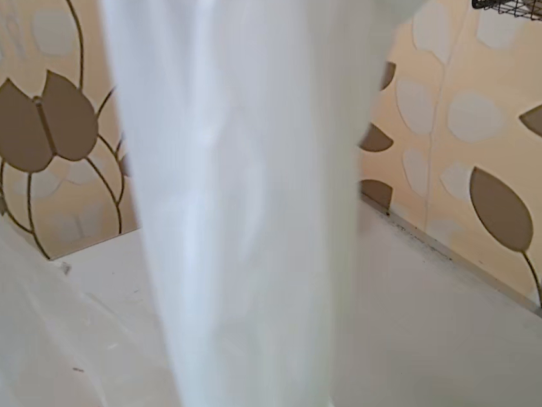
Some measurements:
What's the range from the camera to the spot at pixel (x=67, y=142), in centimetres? 70.3 cm
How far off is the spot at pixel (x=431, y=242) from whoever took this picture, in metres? 0.659 m
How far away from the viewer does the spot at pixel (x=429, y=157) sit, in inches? 25.0 in
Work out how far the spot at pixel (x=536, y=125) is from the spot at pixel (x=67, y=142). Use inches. 26.0 in
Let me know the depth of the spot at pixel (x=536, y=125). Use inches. 19.4 in
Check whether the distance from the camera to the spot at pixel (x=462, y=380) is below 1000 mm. yes
